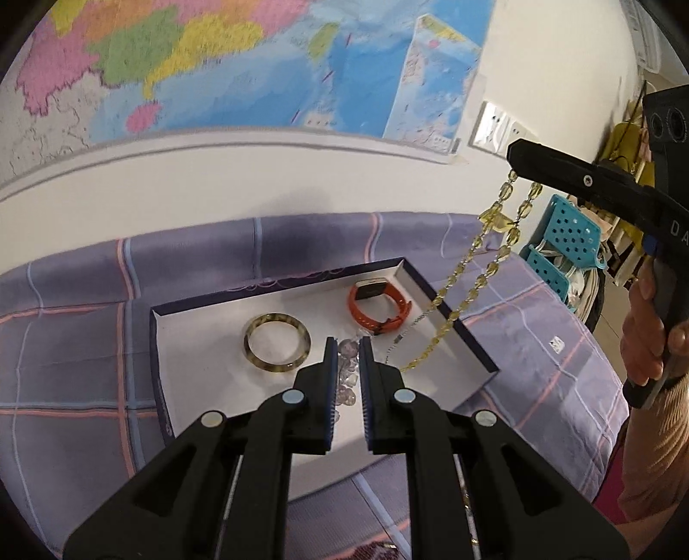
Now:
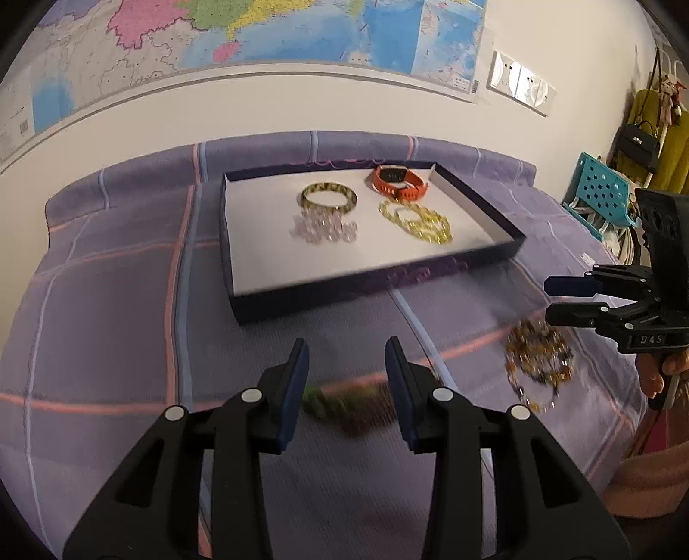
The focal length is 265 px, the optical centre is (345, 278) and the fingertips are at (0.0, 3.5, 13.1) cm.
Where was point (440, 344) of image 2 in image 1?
[398, 518]
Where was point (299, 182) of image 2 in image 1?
[241, 309]
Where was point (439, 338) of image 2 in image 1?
[397, 512]
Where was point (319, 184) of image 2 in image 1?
[264, 316]
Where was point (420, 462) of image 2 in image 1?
out of view
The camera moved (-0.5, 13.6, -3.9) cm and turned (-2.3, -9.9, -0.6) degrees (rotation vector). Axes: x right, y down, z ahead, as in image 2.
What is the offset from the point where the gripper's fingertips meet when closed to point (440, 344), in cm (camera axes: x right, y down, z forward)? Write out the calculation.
Same point in image 1: (398, 518)
Lens distortion: too large to triangulate
Estimated depth ≈ 17.8 cm
Right of the camera ≈ 6.8 cm
Down from the camera ≈ 4.8 cm
From the fingertips = (right, down, depth) - fingertips = (6.8, 4.8, 17.8) - (0.0, 3.5, 13.1) = (6.8, 1.3, 4.7) cm
Would closing now pinch that exact spot? no
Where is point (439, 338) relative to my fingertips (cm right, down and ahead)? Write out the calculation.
Same point in image 1: (397, 512)
Lens distortion: too large to triangulate
Estimated depth ≈ 18.2 cm
Right of the camera ≈ 6.8 cm
Down from the camera ≈ 4.4 cm
From the fingertips = (right, down, depth) - fingertips = (6.8, 4.4, 18.2) - (0.0, 3.5, 13.1) = (6.8, 0.9, 5.1) cm
Would closing now pinch that exact spot? no
